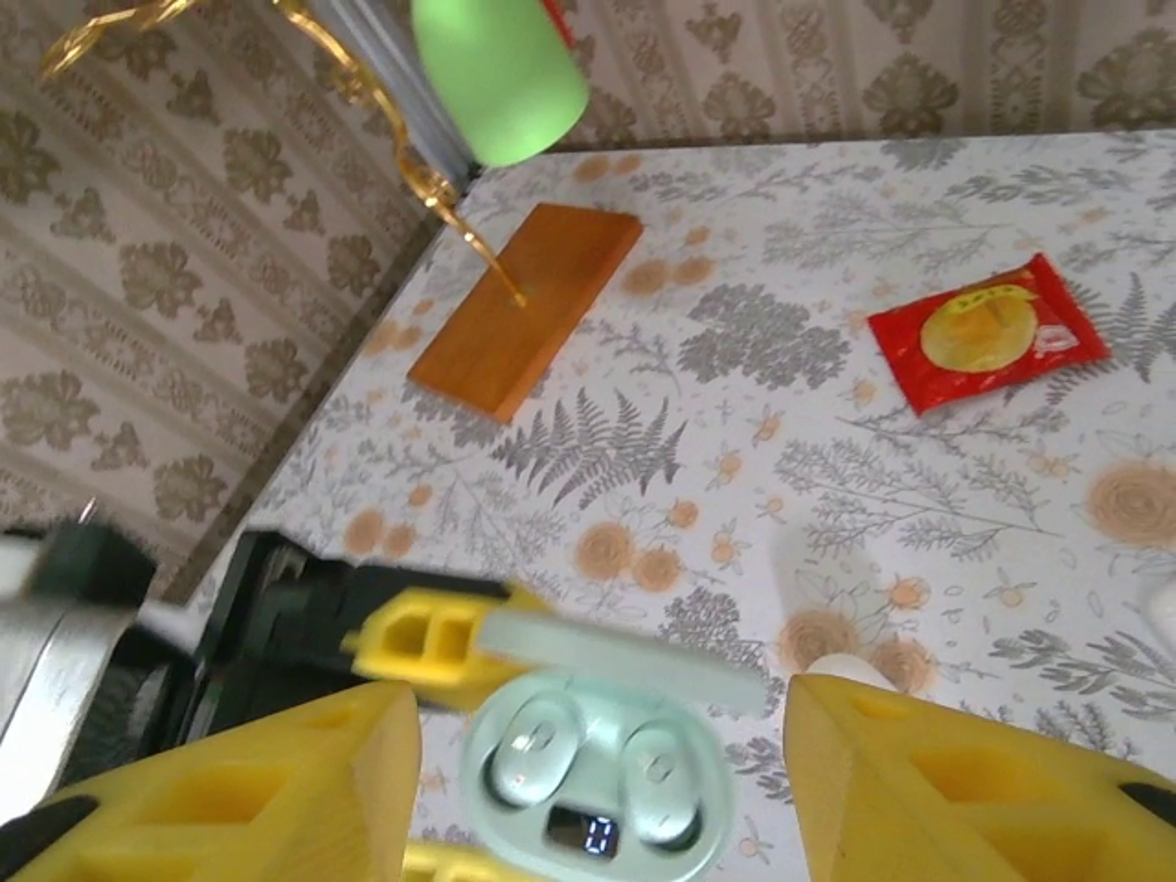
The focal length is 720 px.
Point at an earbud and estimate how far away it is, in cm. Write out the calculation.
Location: (533, 757)
Opposite edges: (509, 803), (561, 700)
Size in the image = √((561 - 509)² + (803 - 700)²) = 115 px
True size ≈ 2.3 cm
Distance = focal length × true size / size in the image = 720 × 2.3 / 115 = 14.4 cm
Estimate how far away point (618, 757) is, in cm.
14.8
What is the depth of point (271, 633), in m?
0.166
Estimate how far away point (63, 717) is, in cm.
10.5
